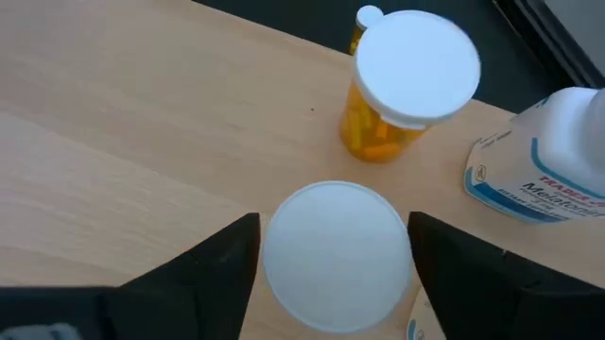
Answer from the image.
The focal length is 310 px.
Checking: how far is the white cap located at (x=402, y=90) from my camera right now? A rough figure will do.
about 11 centimetres
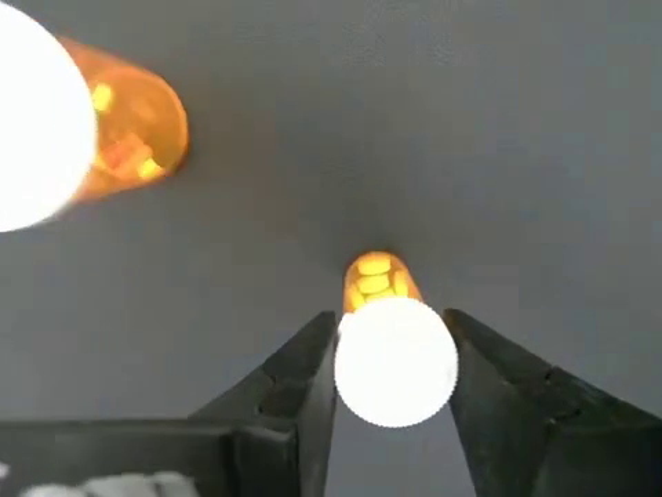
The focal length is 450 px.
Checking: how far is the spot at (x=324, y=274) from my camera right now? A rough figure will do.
about 16 centimetres
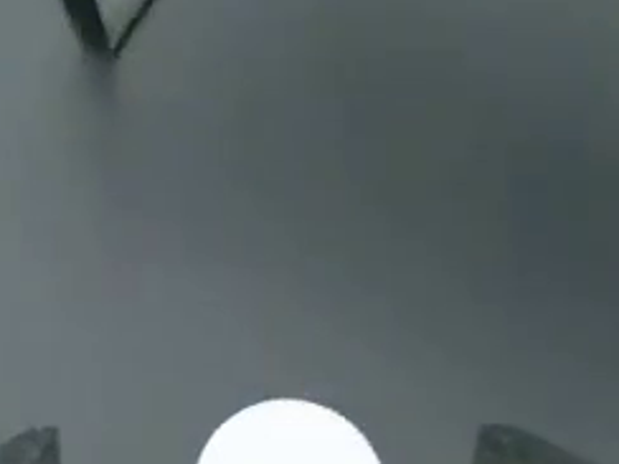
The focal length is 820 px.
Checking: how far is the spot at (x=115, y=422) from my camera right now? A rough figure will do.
about 18 centimetres
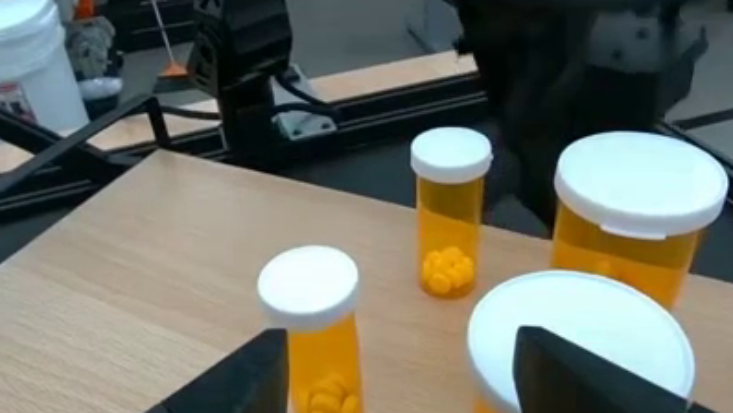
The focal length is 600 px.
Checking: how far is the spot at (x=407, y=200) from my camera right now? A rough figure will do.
about 53 centimetres
